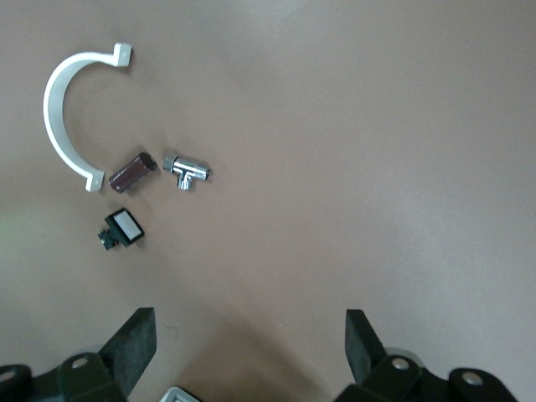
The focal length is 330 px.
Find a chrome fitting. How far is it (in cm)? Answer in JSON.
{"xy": [185, 169], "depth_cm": 42.0}
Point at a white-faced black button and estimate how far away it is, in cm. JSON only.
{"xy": [124, 228], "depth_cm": 45.0}
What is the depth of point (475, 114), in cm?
36.6
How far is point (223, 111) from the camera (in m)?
0.411
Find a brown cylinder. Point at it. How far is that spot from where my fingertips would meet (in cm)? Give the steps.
Where the fingertips would meet: at (250, 327), depth ≈ 16.4 cm
Brown cylinder: at (132, 172), depth ≈ 42.7 cm
Forward = object depth − fingertip depth = 42.7 − 16.4 = 26.3 cm
Right of the fingertips ≈ -17.2 cm
Down from the fingertips ≈ -10.5 cm
Total distance = √(forward² + right² + down²) = √(26.3² + (-17.2)² + (-10.5)²) = 33.1 cm
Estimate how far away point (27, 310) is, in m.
0.553
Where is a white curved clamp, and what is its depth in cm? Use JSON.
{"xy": [59, 126], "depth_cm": 44.4}
